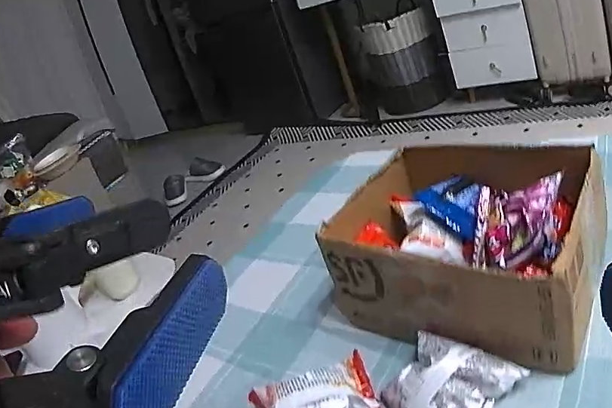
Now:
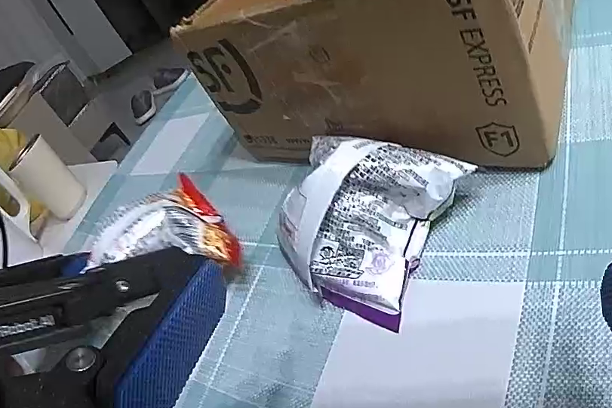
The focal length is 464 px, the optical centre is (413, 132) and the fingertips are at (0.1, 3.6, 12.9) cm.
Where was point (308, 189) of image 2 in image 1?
[426, 377]
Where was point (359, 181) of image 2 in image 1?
[459, 375]
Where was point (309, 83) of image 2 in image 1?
[426, 303]
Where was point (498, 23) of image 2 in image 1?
[563, 302]
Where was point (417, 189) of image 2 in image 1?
[493, 383]
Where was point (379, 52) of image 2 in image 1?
[481, 301]
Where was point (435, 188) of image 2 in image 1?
[503, 384]
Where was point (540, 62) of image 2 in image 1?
[579, 314]
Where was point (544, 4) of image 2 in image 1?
[587, 272]
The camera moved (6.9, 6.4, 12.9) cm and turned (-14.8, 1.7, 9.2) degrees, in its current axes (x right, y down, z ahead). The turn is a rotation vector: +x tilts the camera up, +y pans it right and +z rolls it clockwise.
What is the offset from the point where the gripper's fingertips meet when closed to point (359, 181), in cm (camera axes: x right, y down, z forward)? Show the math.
In image 1: (459, 375)
Lens distortion: too large to triangulate
Estimated depth ~ 20.7 cm
Right of the camera = (x - centre x) * depth / focal length = (359 - 413) * 20.7 / 464 = -2.4 cm
Down from the camera = (y - centre y) * depth / focal length = (181 - 132) * 20.7 / 464 = 2.2 cm
From the fingertips = (right, down, depth) - fingertips = (-2.4, 2.2, 20.7) - (0.1, 3.6, 12.9) = (-2.5, -1.4, 7.8) cm
Between the fingers? no
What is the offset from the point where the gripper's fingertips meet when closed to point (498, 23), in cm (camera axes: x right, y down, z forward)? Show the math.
In image 1: (563, 302)
Lens distortion: too large to triangulate
Estimated depth ~ 17.4 cm
Right of the camera ~ 3.3 cm
Down from the camera ~ -4.3 cm
From the fingertips = (right, down, depth) - fingertips = (3.3, -4.3, 17.4) - (0.1, 3.6, 12.9) = (3.2, -7.9, 4.5) cm
Between the fingers? no
